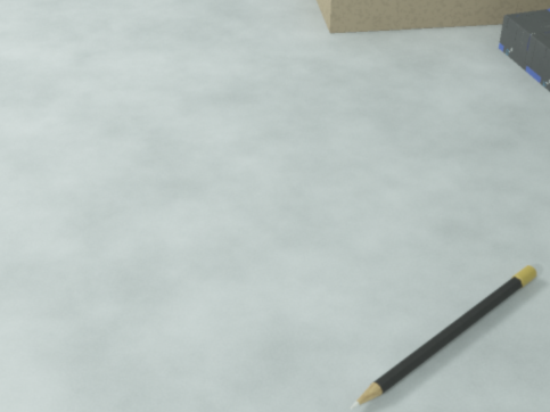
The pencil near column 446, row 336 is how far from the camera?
40.5 cm
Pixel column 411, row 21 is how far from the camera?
68.9 cm
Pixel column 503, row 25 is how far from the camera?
65.3 cm
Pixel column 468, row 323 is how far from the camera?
41.4 cm
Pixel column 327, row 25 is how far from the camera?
69.4 cm
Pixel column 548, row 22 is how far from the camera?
63.9 cm
